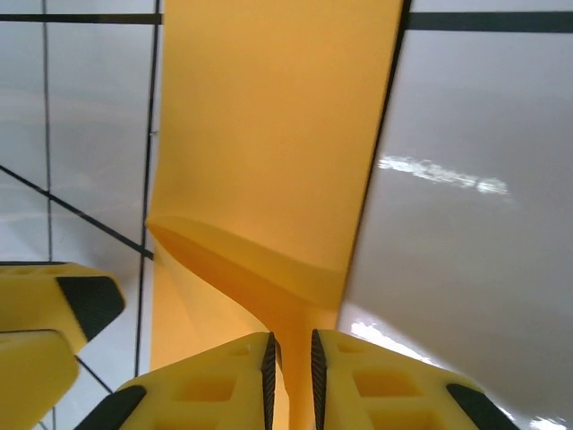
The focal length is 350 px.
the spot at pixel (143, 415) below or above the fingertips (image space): Below.
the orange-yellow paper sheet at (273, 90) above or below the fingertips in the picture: Above.
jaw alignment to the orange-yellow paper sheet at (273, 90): Left: 1 centimeter and up: 6 centimeters.
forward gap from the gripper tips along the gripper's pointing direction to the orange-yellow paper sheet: 5 centimeters.
